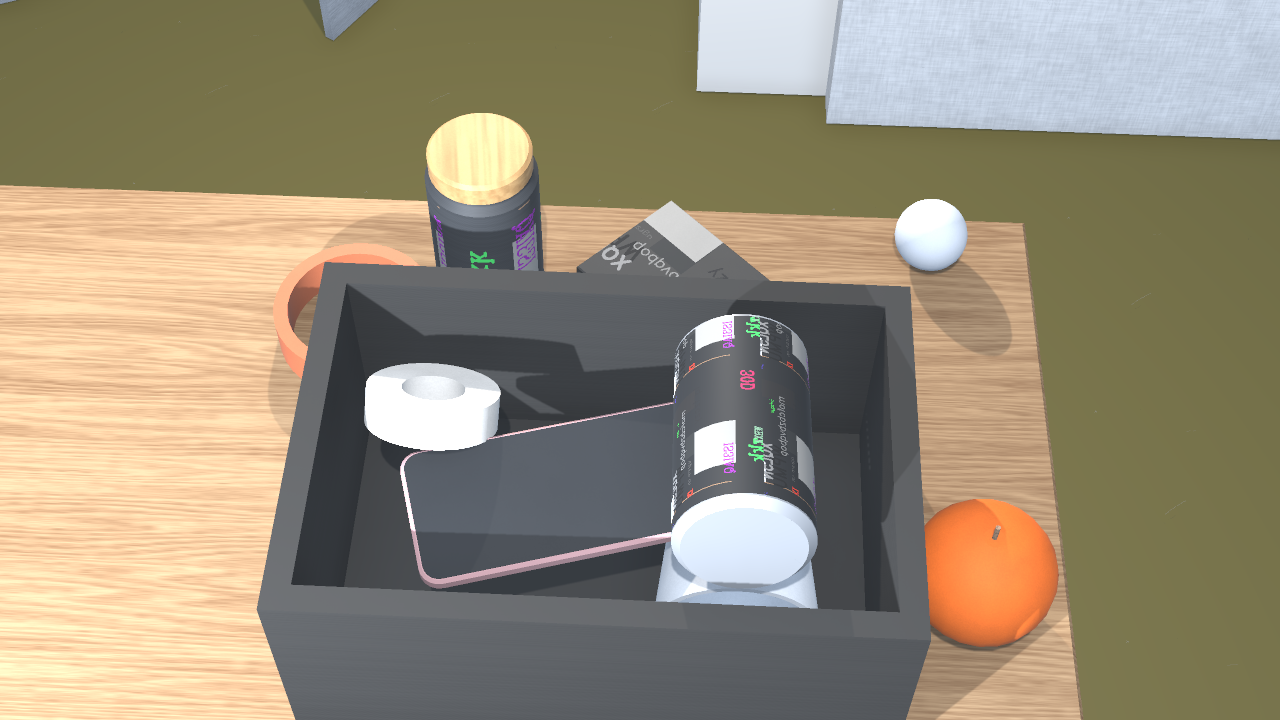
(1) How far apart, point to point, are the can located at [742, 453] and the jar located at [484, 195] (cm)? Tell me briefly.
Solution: Straight-line distance, the can located at [742, 453] to the jar located at [484, 195]: 22 cm.
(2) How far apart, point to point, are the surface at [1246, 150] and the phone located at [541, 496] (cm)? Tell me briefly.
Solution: Straight-line distance, the surface at [1246, 150] to the phone located at [541, 496]: 180 cm.
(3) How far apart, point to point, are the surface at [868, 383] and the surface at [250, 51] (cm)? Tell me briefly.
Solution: Straight-line distance, the surface at [868, 383] to the surface at [250, 51]: 174 cm.
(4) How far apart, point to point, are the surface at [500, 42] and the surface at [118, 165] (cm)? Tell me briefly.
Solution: Straight-line distance, the surface at [500, 42] to the surface at [118, 165]: 56 cm.
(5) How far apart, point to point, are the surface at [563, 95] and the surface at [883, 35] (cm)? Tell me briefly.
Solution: Straight-line distance, the surface at [563, 95] to the surface at [883, 35]: 46 cm.
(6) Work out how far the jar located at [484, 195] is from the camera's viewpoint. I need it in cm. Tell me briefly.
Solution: Along the camera's viewing axis, the jar located at [484, 195] is 91 cm out.
